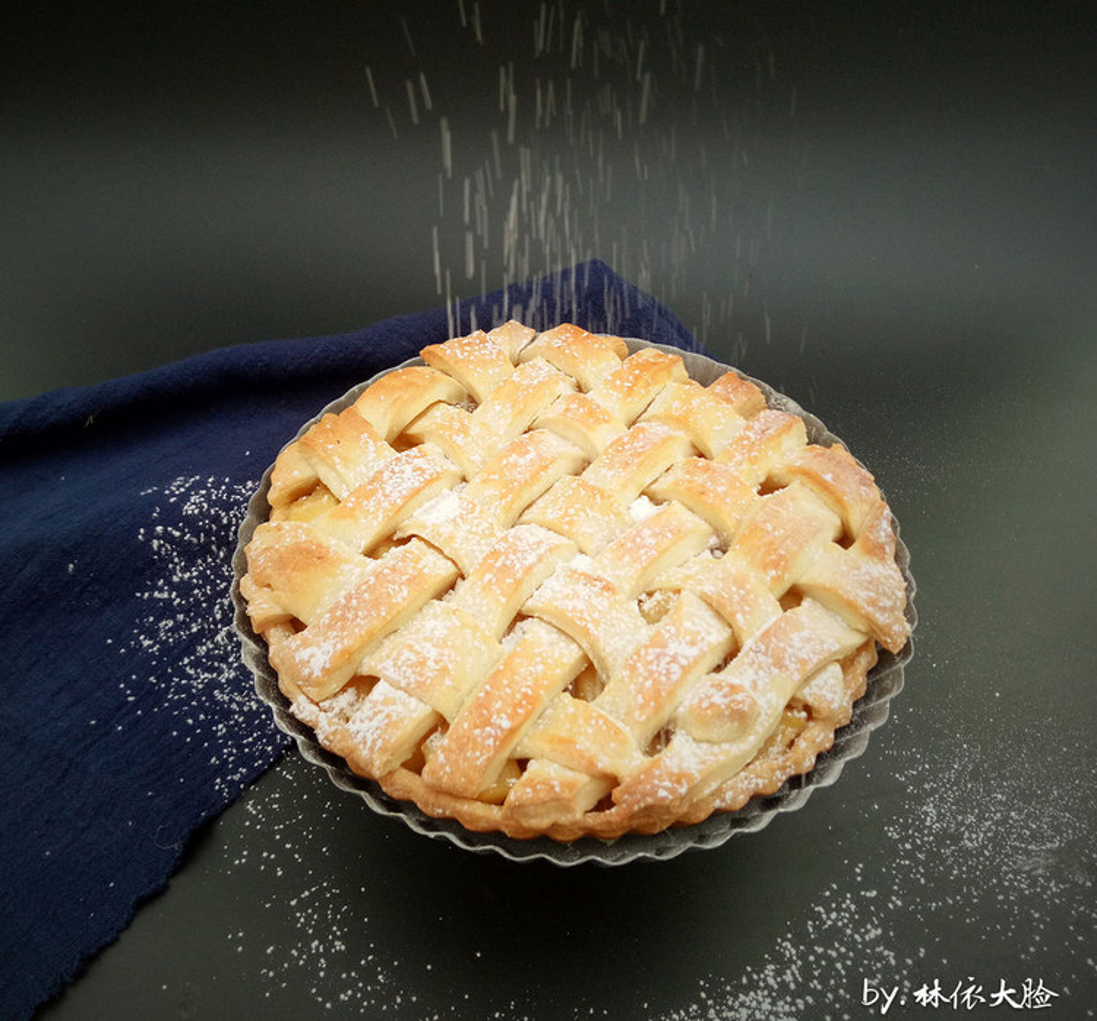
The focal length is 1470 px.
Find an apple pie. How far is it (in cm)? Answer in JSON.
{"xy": [568, 585], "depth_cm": 46.7}
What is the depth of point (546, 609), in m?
0.461
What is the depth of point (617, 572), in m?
0.473
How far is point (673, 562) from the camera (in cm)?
48.4
